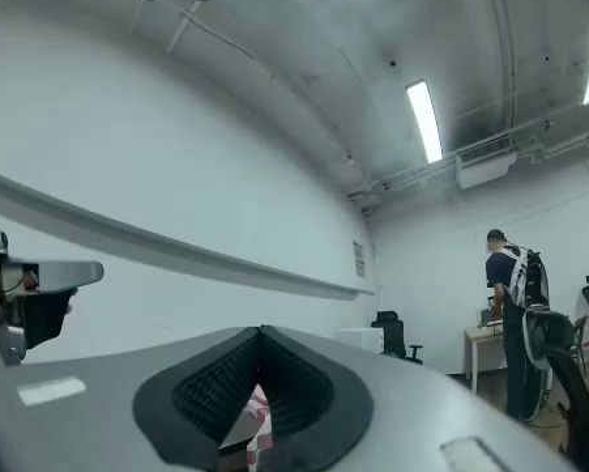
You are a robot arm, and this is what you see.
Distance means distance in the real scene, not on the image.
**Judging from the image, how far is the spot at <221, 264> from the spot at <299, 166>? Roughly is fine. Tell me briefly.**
Somewhere around 157 cm.

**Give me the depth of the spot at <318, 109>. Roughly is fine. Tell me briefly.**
It's roughly 205 cm from the lens.

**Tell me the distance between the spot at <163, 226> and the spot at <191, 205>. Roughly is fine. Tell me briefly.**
23 cm

